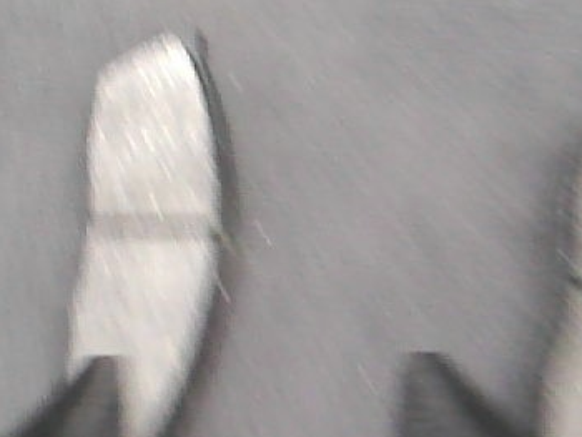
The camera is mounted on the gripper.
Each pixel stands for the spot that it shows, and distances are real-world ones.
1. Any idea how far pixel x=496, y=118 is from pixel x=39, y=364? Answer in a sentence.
In the real scene, pixel x=496, y=118 and pixel x=39, y=364 are separated by 13.6 centimeters, point to point.
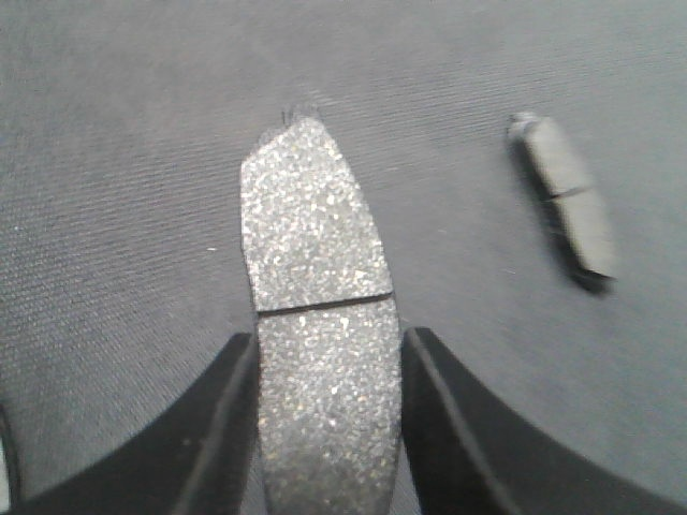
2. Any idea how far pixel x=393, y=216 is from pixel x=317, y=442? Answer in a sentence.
In the real scene, pixel x=393, y=216 and pixel x=317, y=442 are separated by 17.3 centimeters, point to point.
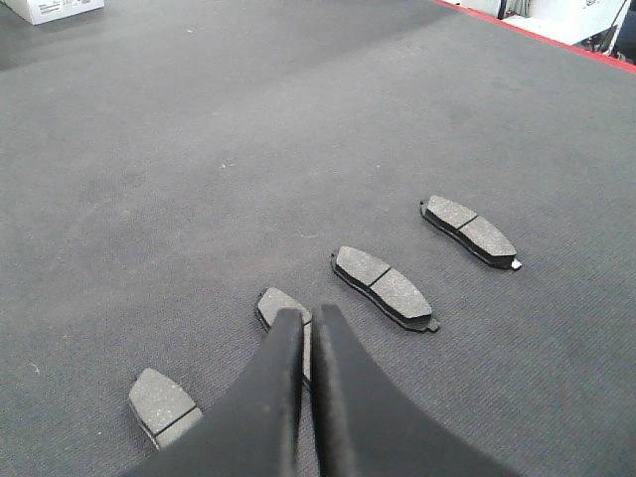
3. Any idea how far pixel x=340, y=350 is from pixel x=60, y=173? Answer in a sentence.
In the real scene, pixel x=340, y=350 and pixel x=60, y=173 are separated by 55.2 centimeters, point to point.
